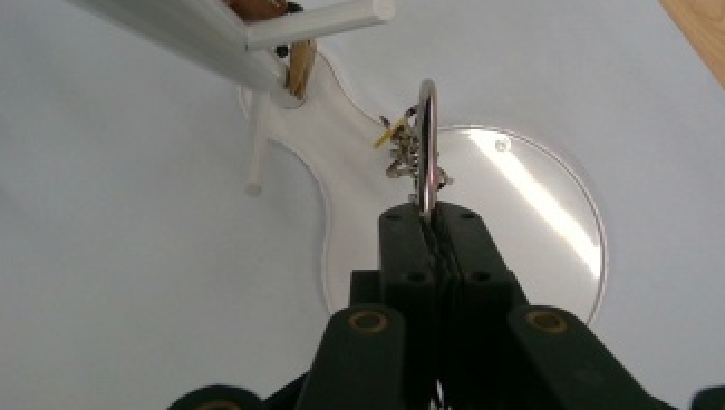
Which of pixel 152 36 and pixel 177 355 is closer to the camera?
pixel 152 36

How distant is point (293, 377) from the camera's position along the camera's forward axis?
31.0 centimetres

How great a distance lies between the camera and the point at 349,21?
0.13m

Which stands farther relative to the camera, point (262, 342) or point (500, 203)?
point (262, 342)

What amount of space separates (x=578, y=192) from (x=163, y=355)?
27.8 cm

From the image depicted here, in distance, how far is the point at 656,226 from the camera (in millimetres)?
286

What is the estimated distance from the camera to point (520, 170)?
0.930ft

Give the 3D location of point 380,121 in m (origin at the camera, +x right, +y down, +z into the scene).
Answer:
(0.011, -0.049, 0.284)

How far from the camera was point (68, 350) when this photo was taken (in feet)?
1.04

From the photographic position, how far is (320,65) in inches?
11.11

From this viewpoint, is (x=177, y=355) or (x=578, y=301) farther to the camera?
(x=177, y=355)

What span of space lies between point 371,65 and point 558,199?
0.14 m

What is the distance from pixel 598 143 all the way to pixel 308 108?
172 mm

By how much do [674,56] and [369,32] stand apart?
178mm

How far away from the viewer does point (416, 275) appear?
3.30 inches

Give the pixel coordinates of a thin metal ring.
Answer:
(427, 139)

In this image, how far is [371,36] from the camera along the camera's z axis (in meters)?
0.28

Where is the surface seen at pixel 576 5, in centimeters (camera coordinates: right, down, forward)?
(12.3, -11.4, 27.4)
